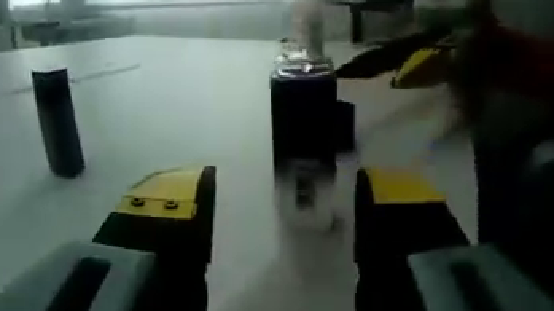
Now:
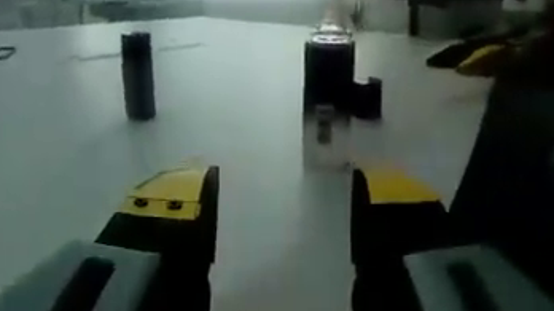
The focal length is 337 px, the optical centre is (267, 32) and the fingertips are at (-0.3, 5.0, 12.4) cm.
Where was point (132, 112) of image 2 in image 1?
[55, 167]
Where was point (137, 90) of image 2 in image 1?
[58, 143]
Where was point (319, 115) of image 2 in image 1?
[296, 172]
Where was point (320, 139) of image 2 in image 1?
[300, 202]
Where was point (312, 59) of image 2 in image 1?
[283, 96]
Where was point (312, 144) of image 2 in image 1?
[290, 207]
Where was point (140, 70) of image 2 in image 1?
[60, 119]
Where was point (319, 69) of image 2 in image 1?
[289, 107]
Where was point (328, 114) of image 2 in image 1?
[309, 170]
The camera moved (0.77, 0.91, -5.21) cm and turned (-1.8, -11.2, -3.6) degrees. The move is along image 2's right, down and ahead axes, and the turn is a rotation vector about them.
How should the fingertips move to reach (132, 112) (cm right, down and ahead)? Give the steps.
In image 1: (55, 167)
Lens distortion: too large to triangulate
Depth by eye ≈ 33.0 cm
Right of the camera ≈ -14.3 cm
Down from the camera ≈ 8.5 cm
Offset = (right, down, depth) − fingertips = (-14.3, 8.5, 33.0) − (-0.3, 5.0, 12.4) = (-14.0, 3.5, 20.6) cm
Between the fingers? no
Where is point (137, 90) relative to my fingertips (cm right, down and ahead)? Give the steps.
In image 1: (58, 143)
Lens distortion: too large to triangulate
Depth by eye ≈ 31.6 cm
Right of the camera ≈ -13.0 cm
Down from the camera ≈ 5.8 cm
Offset = (right, down, depth) − fingertips = (-13.0, 5.8, 31.6) − (-0.3, 5.0, 12.4) = (-12.7, 0.8, 19.2) cm
Between the fingers? no
